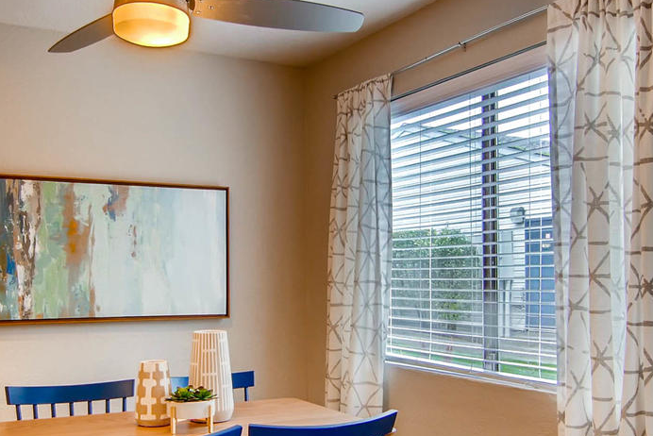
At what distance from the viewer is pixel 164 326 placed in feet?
11.6

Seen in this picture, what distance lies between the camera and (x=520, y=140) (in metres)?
2.77

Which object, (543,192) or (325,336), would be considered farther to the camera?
(325,336)

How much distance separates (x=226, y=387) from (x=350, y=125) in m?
1.70

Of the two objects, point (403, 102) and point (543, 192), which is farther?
point (403, 102)

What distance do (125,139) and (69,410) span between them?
140 cm

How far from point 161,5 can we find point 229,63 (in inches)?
72.5

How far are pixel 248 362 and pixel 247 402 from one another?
113 centimetres

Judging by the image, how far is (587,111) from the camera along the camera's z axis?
2.32m

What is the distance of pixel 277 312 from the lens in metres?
3.92

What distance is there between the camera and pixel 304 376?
3966mm

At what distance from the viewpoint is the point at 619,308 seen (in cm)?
223

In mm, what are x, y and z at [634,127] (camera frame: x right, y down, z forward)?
(916, -260, 2180)

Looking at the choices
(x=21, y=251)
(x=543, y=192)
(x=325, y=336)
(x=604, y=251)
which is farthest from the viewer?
(x=325, y=336)

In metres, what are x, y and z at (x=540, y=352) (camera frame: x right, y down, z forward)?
(0.79, 0.51, 2.60)

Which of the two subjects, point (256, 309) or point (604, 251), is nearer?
point (604, 251)

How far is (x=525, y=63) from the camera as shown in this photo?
2735mm

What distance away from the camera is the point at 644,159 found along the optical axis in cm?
212

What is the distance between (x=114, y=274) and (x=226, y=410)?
1.37m

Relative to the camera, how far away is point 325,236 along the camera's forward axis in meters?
3.88

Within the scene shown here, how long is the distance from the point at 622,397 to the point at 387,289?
1.43m

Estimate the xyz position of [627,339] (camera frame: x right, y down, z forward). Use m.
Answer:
(0.89, 0.37, 2.09)

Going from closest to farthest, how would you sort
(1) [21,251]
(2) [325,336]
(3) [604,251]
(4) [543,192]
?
(3) [604,251], (4) [543,192], (1) [21,251], (2) [325,336]
